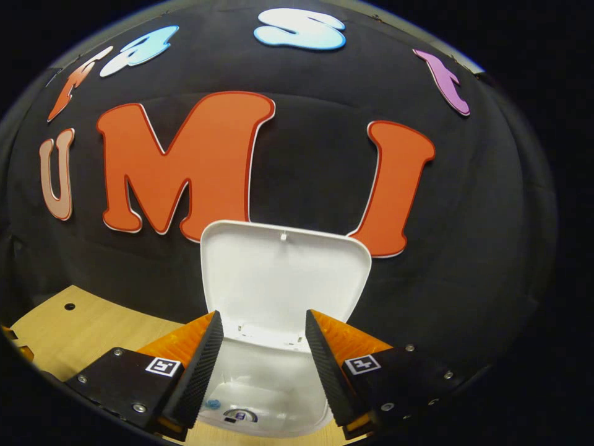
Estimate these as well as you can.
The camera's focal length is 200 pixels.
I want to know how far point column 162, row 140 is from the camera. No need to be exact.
10 inches
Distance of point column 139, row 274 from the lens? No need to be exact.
14 inches
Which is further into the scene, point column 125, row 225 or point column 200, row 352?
point column 125, row 225
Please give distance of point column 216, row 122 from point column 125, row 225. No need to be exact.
12 inches
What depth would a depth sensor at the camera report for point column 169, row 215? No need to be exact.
12 inches
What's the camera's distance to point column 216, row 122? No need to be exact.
10 inches
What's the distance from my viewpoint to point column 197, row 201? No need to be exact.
12 inches
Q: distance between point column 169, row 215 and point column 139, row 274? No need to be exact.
9 inches
